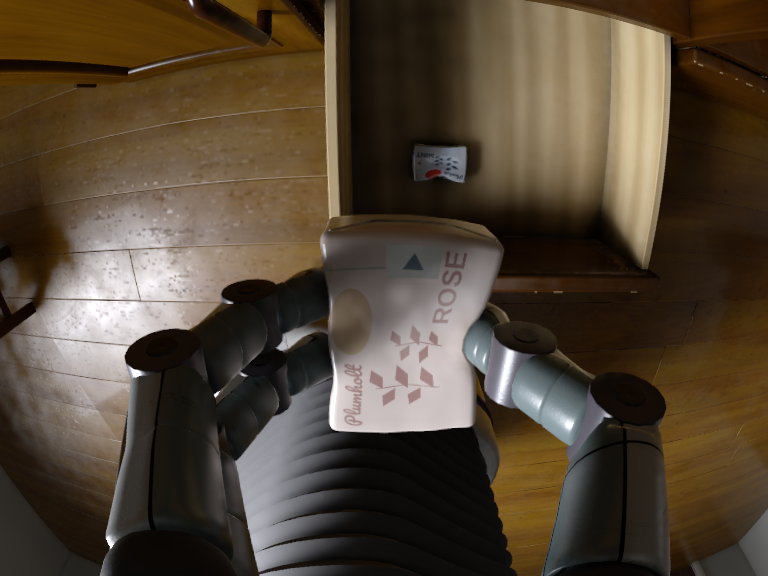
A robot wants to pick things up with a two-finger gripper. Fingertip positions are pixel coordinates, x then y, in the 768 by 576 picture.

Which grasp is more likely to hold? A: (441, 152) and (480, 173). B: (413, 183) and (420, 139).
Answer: B

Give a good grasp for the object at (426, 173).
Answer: [[438, 184], [439, 138]]

